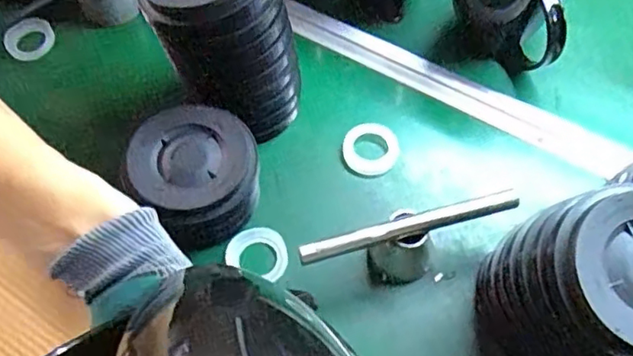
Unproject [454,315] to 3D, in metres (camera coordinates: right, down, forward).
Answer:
(0.127, 0.127, 0.543)

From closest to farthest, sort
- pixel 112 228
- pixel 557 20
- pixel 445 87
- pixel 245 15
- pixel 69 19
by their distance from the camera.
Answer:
pixel 112 228
pixel 245 15
pixel 557 20
pixel 445 87
pixel 69 19

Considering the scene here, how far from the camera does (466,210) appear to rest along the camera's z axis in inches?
20.81

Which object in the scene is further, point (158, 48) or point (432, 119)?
point (158, 48)

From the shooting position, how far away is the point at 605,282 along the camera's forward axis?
1.281 ft

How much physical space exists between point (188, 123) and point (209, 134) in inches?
1.01

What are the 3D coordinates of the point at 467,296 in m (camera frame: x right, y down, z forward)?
(0.142, 0.111, 0.551)

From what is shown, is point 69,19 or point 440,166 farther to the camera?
point 69,19

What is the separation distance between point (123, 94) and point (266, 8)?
0.409 metres

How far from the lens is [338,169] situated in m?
0.629

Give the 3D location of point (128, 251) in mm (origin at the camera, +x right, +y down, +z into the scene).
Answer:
(-102, 40, 319)

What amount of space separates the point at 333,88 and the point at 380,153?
0.099 meters

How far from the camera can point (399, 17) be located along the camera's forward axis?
0.767 meters

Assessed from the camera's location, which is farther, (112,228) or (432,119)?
(432,119)

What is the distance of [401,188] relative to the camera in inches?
24.09

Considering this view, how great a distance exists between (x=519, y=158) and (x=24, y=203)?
48.6cm

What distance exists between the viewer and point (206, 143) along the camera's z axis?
0.536 meters

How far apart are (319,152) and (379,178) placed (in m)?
0.070

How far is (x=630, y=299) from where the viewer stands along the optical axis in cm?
38.7

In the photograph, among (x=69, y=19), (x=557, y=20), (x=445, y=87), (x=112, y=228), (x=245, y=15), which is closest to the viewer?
(x=112, y=228)

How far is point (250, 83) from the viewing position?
1.895ft

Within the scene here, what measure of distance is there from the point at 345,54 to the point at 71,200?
42.9 centimetres

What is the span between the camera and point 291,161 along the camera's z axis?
634 millimetres
